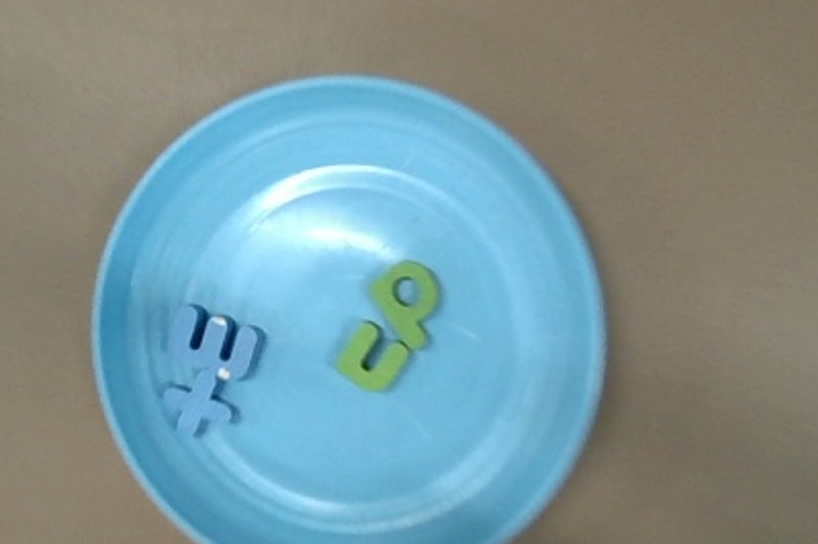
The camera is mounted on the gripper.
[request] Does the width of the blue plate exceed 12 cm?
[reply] Yep
